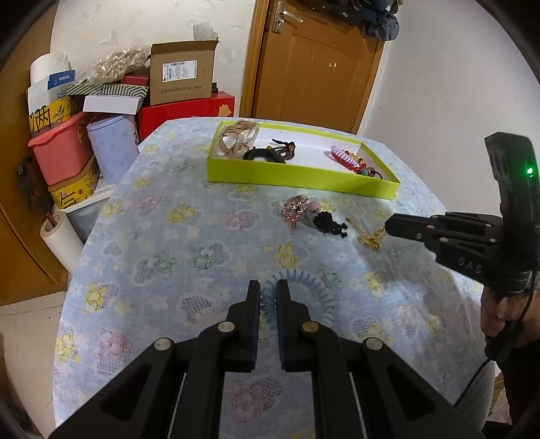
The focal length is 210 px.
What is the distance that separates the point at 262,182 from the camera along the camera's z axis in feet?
0.82

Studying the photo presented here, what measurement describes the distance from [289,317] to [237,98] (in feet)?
3.43

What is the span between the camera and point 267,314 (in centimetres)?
14.0

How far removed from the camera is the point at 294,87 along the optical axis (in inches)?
34.97

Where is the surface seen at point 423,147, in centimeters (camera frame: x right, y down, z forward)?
(98.3, -52.9, 95.0)

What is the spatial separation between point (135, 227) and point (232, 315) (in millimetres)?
148

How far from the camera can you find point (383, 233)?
214 mm

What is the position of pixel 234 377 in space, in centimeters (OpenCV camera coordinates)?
(-2.1, 9.3, 10.8)

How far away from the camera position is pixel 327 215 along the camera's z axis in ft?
0.68

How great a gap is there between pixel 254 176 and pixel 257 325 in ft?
0.62

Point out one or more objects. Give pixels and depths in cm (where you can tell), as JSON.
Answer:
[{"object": "black hair tie", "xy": [329, 225]}, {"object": "pale blue spiral hair tie", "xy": [314, 287]}, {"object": "pink tub", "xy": [61, 152]}, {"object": "lime green tray", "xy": [304, 174], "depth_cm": 24.3}, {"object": "paper roll", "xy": [61, 241]}, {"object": "pink beaded clip", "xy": [295, 208], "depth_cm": 22.1}]

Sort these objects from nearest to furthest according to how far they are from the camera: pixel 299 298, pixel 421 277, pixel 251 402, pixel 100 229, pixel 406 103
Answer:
pixel 251 402
pixel 299 298
pixel 100 229
pixel 421 277
pixel 406 103

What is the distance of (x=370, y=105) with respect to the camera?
3.835 ft

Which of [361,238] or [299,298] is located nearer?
[299,298]

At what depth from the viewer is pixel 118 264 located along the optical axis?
146 millimetres

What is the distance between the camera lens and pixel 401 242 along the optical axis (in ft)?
0.72

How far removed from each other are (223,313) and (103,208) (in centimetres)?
18.7

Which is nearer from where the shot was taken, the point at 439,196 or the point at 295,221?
the point at 295,221
